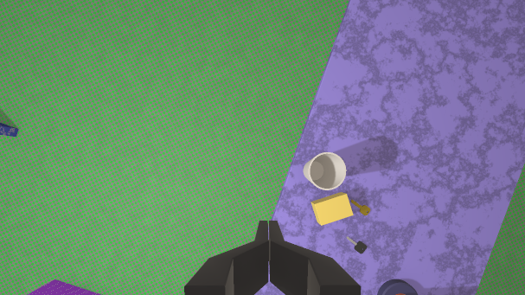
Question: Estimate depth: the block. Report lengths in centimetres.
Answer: Depth: 49.9cm.

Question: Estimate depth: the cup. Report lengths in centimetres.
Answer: Depth: 51.8cm.

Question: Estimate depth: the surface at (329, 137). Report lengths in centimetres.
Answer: Depth: 53.1cm.

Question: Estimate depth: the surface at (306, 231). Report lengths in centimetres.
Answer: Depth: 53.6cm.

